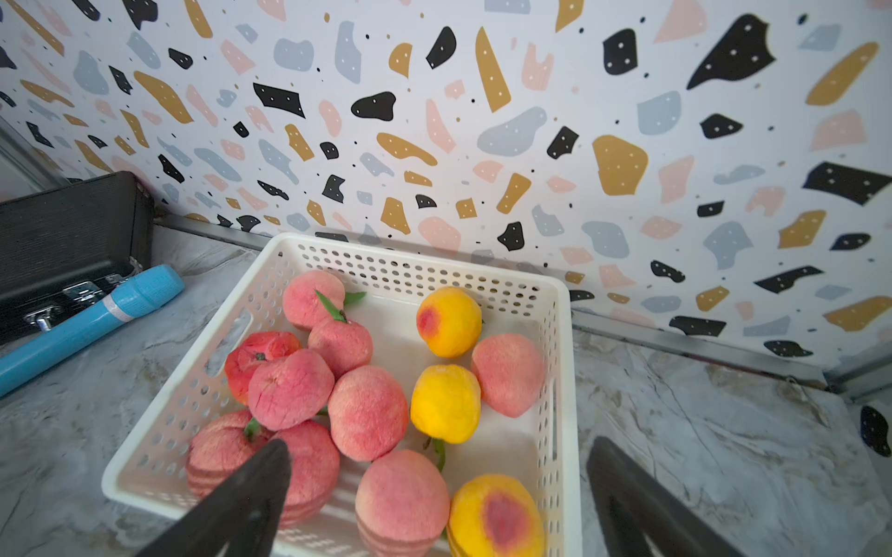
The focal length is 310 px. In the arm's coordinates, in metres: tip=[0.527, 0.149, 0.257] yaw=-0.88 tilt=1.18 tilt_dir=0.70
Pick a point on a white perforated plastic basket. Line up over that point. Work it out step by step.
White perforated plastic basket: at (527, 447)
Spot straight below the gripper: (445, 523)
Error right in the picture: about 0.080 m
Error up in the picture: about 0.060 m
Picture right, in the arm's axes = (cos(yaw), sin(yaw)) = (cos(-0.88), sin(-0.88)) = (0.637, -0.771)
Picture up, in the arm's axes = (-sin(yaw), cos(yaw)) = (0.771, 0.637)
Move = error right * picture right + error up * picture up = 0.080 * (0.637, -0.771) + 0.060 * (0.771, 0.637) = (0.097, -0.023) m
Goal = tip + move = (0.527, 0.149) + (0.097, -0.023) = (0.624, 0.126) m
Length of the move = sqrt(0.097^2 + (-0.023)^2) = 0.100 m
Lined up before moving (within 0.02 m)? 0.100 >= 0.02, so no
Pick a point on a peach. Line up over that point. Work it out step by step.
Peach: at (367, 403)
Spot straight below the gripper: (445, 523)
Error right in the picture: about -0.065 m
Error up in the picture: about 0.073 m
Picture right, in the arm's axes = (cos(yaw), sin(yaw)) = (cos(-0.88), sin(-0.88)) = (0.637, -0.771)
Picture up, in the arm's axes = (-sin(yaw), cos(yaw)) = (0.771, 0.637)
Move = error right * picture right + error up * picture up = -0.065 * (0.637, -0.771) + 0.073 * (0.771, 0.637) = (0.015, 0.097) m
Goal = tip + move = (0.527, 0.149) + (0.015, 0.097) = (0.542, 0.246) m
Length of the move = sqrt(0.015^2 + 0.097^2) = 0.098 m
Lined up before moving (within 0.02 m)? 0.098 >= 0.02, so no
